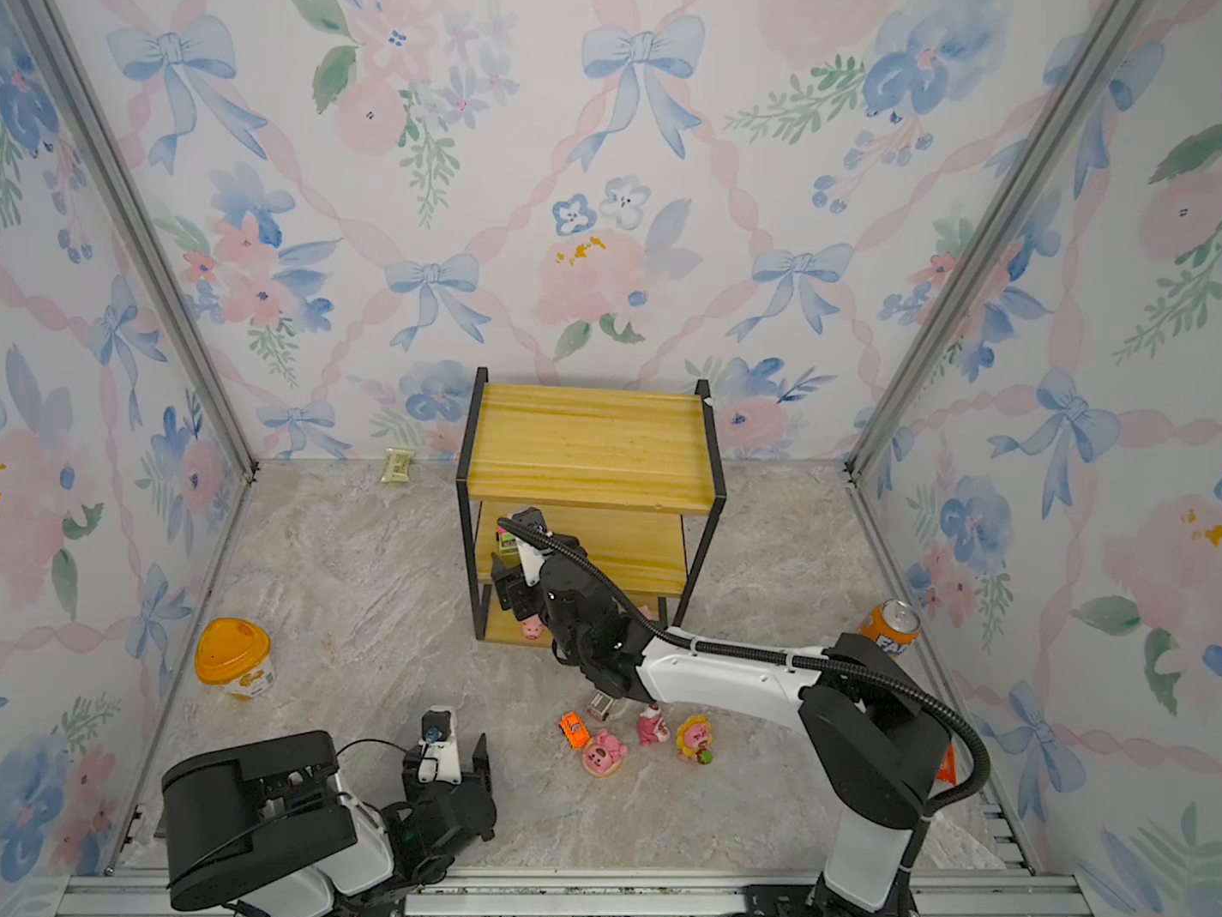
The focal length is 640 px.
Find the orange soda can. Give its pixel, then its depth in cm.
(893, 624), 88.3 cm
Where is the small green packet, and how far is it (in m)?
(396, 469), 1.199 m
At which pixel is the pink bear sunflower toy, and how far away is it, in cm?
(695, 738), 84.7 cm
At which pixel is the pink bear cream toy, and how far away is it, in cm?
(653, 727), 86.2 cm
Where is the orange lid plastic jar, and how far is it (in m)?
(232, 654), 0.854 m
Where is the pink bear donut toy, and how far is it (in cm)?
(603, 757), 84.6 cm
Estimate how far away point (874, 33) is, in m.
0.74
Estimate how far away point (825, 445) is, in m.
1.23
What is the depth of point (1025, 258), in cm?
85.9
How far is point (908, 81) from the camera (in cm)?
77.9
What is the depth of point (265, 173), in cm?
85.7
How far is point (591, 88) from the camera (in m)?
0.79
